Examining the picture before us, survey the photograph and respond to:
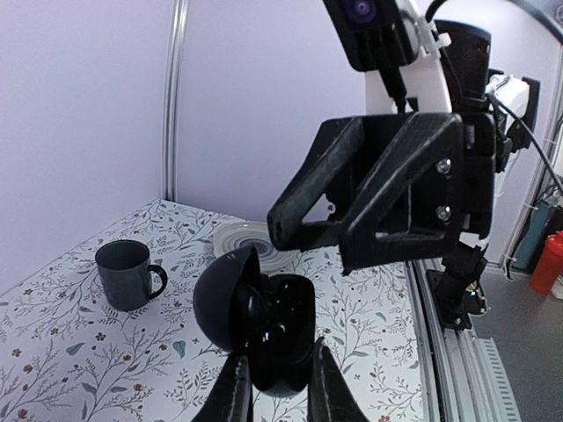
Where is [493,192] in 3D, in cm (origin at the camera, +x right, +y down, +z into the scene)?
(11.0, -0.8, 12.8)

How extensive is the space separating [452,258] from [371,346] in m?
0.235

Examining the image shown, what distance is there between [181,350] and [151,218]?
1.428 ft

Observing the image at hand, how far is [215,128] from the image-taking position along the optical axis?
30.94 inches

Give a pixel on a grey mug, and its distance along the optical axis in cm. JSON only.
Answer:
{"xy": [127, 274], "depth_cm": 39.4}

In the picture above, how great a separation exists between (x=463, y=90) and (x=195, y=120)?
29.08 inches

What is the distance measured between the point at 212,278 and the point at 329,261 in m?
0.589

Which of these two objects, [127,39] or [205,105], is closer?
[127,39]

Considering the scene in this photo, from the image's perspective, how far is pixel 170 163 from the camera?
0.843 metres

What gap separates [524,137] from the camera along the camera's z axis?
35.3cm

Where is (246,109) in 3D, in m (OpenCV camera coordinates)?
(-0.083, -0.252, 0.744)

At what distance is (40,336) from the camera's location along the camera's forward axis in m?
0.326

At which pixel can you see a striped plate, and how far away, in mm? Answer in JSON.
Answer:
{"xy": [230, 237], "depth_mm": 673}

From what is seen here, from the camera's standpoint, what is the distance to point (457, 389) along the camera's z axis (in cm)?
34.0

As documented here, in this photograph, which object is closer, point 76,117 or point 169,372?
point 169,372

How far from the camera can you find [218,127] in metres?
0.783

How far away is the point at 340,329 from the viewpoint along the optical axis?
46.2 cm

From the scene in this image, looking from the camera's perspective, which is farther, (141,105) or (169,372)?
(141,105)

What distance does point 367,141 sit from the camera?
0.148 metres
